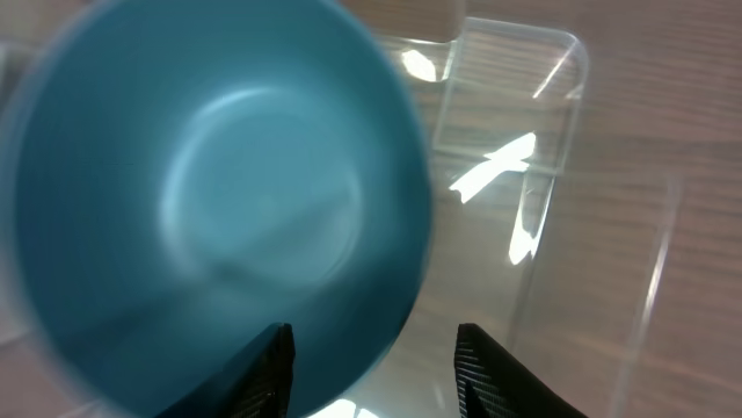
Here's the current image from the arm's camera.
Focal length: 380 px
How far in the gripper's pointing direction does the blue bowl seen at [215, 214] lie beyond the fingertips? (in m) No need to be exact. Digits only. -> 0.11
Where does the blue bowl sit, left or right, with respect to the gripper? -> left
